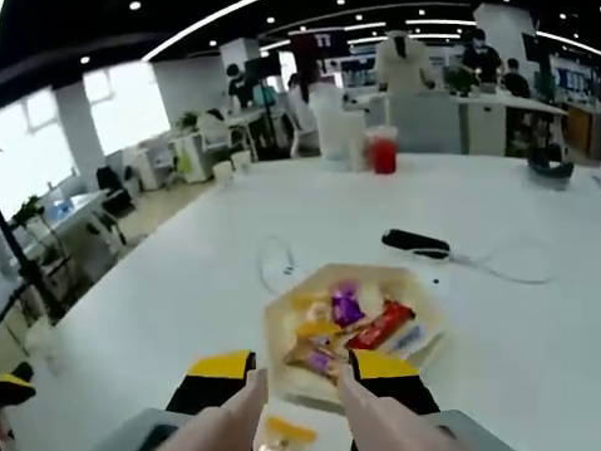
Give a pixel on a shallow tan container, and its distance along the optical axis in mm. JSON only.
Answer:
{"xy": [430, 351], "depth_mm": 223}

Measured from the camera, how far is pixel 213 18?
3.11 meters

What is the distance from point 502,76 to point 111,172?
189.34 inches

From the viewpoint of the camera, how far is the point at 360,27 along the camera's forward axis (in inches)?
192.02

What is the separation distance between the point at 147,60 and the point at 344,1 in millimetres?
4144

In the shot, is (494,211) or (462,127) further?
(462,127)

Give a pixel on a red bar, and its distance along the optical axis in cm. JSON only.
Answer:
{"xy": [380, 326], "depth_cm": 27.9}

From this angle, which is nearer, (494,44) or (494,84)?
(494,84)

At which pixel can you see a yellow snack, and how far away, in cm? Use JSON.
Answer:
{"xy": [274, 439], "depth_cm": 19.1}

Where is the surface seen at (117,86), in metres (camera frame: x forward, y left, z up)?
(3.678, 3.511, 2.681)

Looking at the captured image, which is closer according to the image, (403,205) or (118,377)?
(118,377)

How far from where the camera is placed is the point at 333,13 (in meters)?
4.37

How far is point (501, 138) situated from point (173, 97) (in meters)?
5.84

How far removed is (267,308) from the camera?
0.32 meters

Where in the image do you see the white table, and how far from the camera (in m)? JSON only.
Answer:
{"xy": [148, 294], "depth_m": 0.449}

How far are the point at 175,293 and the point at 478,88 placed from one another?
3.25 meters

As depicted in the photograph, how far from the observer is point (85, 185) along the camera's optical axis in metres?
3.47

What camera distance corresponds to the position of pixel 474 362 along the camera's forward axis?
218 mm

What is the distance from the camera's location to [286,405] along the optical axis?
0.24 m

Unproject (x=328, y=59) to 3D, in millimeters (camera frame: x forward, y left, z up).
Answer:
(2352, -280, 1709)

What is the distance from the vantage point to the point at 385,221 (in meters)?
0.50

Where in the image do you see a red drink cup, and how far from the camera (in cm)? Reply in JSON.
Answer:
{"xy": [382, 150], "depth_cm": 66.6}
